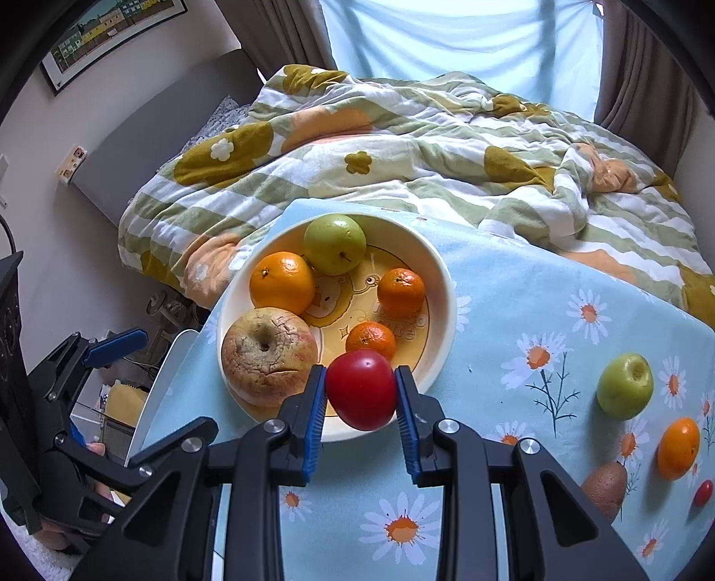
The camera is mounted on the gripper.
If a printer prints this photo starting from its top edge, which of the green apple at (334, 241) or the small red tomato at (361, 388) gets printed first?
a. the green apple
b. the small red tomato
a

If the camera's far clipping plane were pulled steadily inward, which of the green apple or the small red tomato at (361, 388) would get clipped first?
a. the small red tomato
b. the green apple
b

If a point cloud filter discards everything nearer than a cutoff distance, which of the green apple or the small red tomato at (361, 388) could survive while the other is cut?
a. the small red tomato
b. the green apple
b

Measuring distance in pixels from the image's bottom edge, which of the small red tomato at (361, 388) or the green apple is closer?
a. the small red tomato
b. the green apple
a

